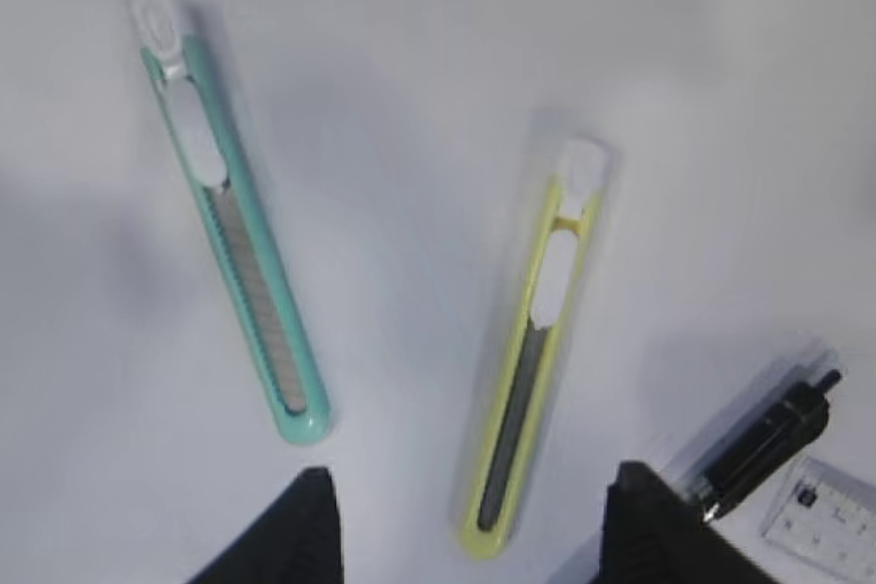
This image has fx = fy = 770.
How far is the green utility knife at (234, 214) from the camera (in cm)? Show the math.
True span ≈ 1.7 cm
Endpoints: (204, 225), (261, 205)
Apparent span = √((261 - 204)² + (225 - 205)²) = 60 px
Depth = focal length · true span / apparent span = 770 · 1.7 / 60 = 21.8 cm
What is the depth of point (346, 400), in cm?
23.5
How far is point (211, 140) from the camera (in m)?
0.209
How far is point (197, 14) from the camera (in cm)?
21.4
